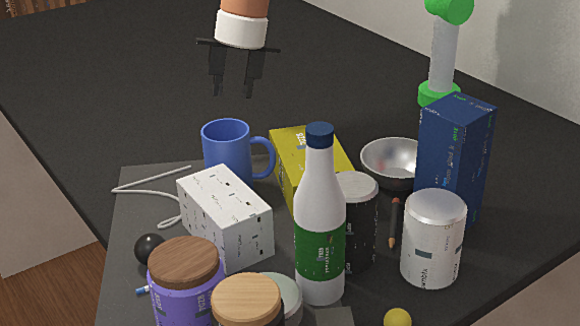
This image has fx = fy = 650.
### Which sits further from the lens, the jar at (184, 286) or the box at (456, 148)?
the box

### From where the camera sits, does the spot at (234, 172) lie nearer than the ball at (397, 322)?
nope

### Which is nearer to us in this shot, the spot at (60, 55) or the spot at (441, 199)?
the spot at (441, 199)

### How far away does the spot at (373, 172) sit from the point where this was shot? No need to be exact.
~95 cm

### quick q: the spot at (474, 221) under 47 cm from the cam?
nope

### I want to know how far the box at (456, 148) is from the jar at (184, 286). No need to be exact.
~37 cm

